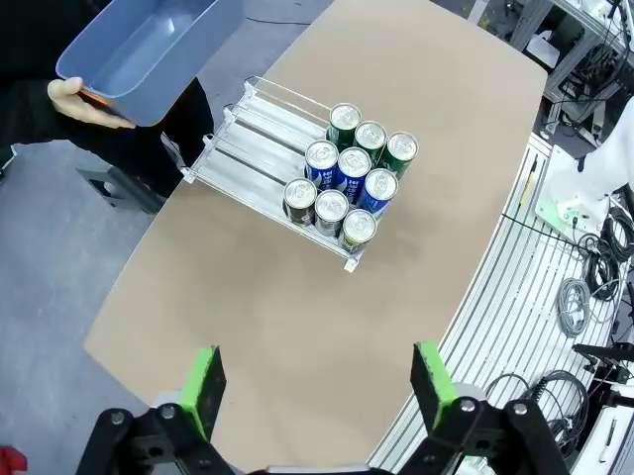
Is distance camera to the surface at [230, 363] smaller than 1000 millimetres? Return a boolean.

True

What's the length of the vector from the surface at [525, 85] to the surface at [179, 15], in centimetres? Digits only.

81.9

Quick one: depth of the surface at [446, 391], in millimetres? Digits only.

108

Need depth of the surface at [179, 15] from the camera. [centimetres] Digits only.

49.9

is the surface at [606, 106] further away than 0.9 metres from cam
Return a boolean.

True

